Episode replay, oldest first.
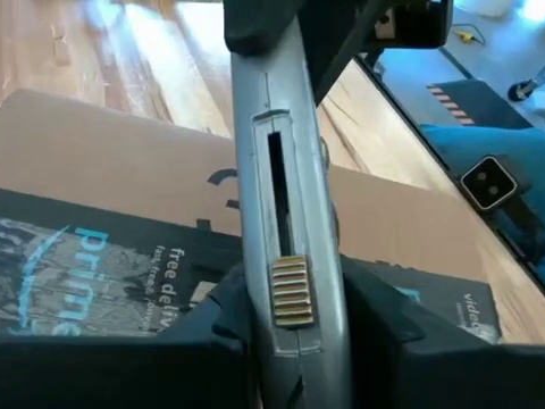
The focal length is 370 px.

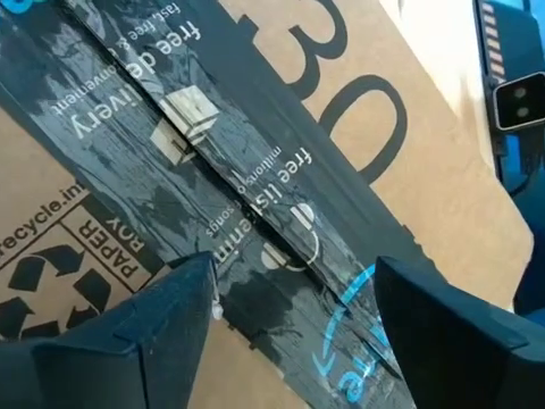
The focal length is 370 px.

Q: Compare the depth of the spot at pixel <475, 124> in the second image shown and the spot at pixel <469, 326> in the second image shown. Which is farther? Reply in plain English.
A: That would be the spot at pixel <475, 124> in the second image shown.
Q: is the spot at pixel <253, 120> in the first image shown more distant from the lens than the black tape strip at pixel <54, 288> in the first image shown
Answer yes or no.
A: No
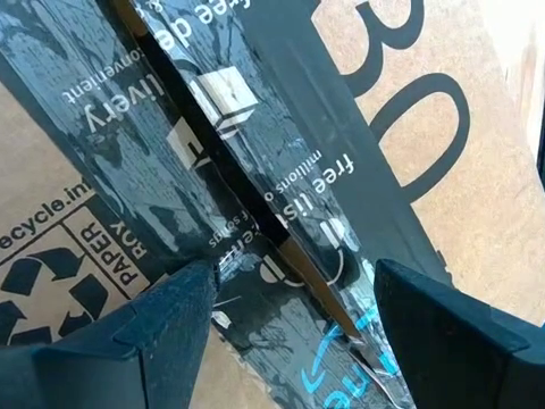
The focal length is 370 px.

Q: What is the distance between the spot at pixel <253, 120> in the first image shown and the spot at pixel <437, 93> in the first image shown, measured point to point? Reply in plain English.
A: That's roughly 2310 mm.
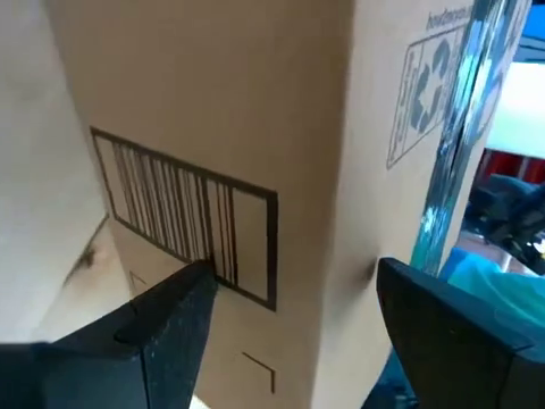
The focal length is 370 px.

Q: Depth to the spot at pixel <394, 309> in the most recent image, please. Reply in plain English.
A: It's 88 mm away.
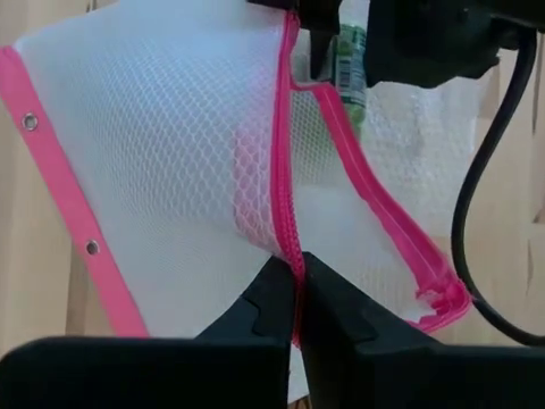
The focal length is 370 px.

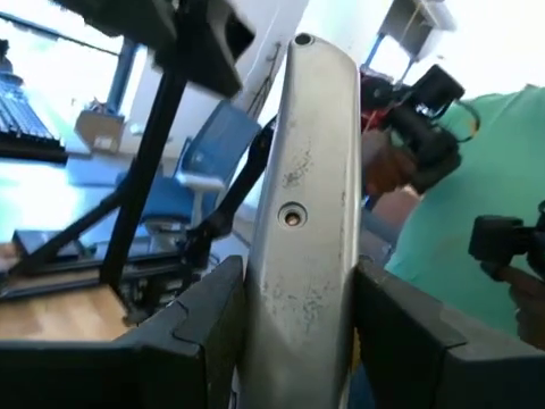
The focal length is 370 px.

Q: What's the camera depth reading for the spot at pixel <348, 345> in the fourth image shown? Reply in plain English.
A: Maybe 114 mm.
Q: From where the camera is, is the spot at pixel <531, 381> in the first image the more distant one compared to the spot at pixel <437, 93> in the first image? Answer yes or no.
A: No
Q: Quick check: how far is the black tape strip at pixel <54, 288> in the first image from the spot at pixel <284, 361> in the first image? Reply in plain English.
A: 116 mm or so.
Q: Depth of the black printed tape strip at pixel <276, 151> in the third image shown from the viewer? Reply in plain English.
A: 105 mm or so.
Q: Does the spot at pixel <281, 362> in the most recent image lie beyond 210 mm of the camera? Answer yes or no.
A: No
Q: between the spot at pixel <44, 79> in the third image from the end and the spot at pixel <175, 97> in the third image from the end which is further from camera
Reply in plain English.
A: The spot at pixel <44, 79> in the third image from the end is the more distant one.
